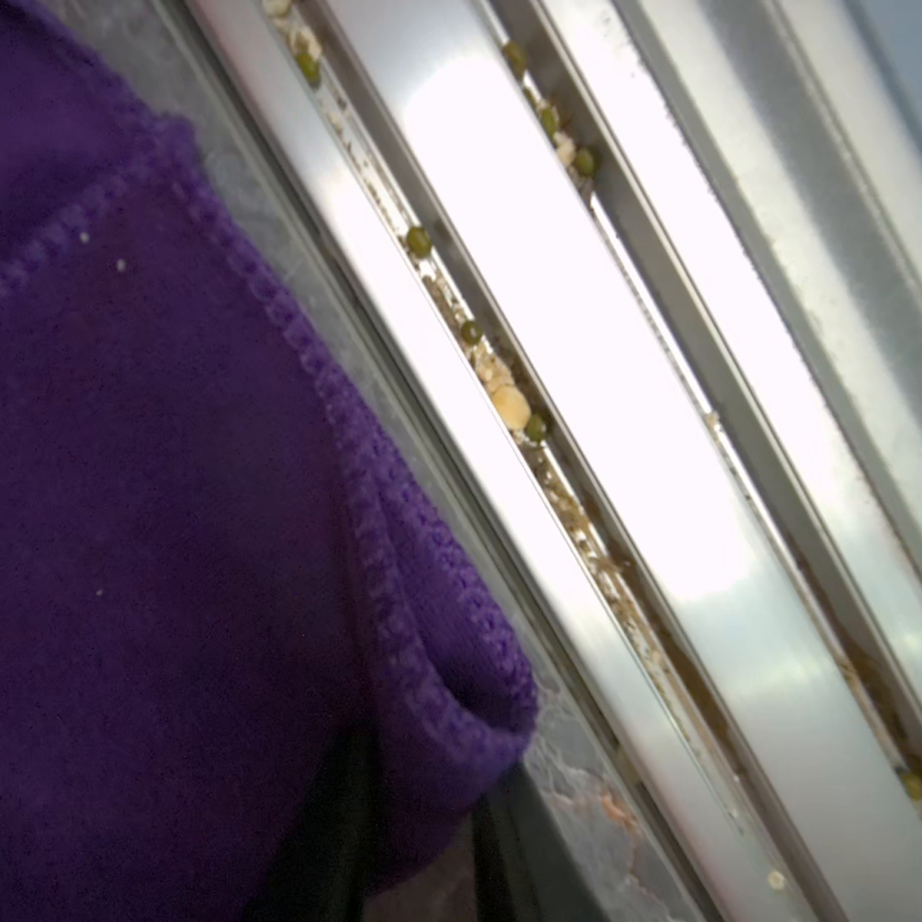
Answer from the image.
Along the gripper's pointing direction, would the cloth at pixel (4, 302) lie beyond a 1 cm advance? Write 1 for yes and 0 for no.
1
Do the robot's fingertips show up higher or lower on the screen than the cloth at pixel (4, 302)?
lower
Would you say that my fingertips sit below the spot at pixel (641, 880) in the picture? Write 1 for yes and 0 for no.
0
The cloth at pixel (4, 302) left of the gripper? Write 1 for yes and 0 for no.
1
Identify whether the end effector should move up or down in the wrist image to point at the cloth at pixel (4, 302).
up
